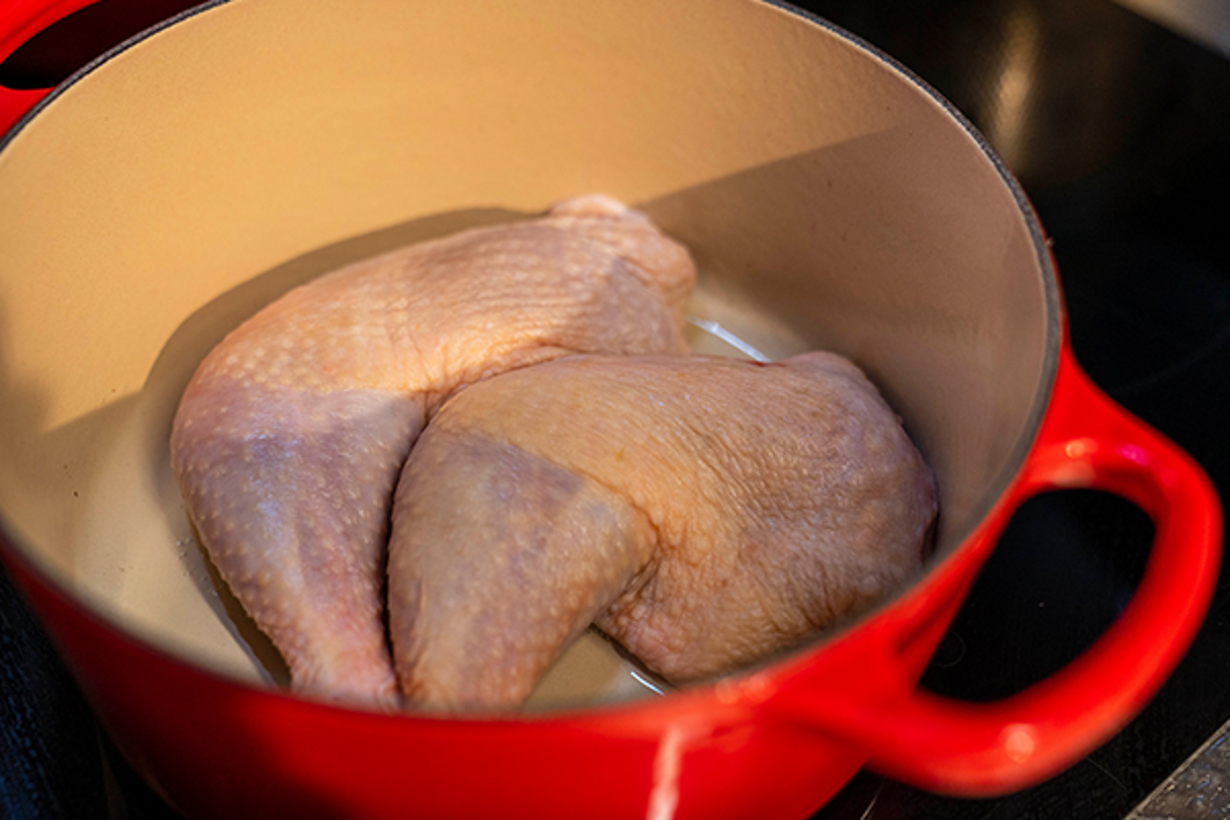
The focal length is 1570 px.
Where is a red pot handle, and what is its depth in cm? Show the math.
Pixel: (1114, 659)
Opposite edges: (958, 794), (1175, 449)
Span in pixels = sqrt((1175 - 958)^2 + (794 - 449)^2) = 408 px
Actual span ≈ 8.6 cm
Distance = focal length * actual span / span in pixels = 1570 * 8.6 / 408 = 33.1 cm
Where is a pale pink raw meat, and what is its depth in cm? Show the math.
Pixel: (644, 517)
Opposite edges: (390, 570), (923, 464)
Span in pixels = sqrt((923 - 390)^2 + (570 - 464)^2) = 543 px
Actual span ≈ 14.9 cm
Distance = focal length * actual span / span in pixels = 1570 * 14.9 / 543 = 43.1 cm
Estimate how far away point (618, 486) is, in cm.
42.3
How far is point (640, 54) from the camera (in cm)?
51.1
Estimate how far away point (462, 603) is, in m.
0.398
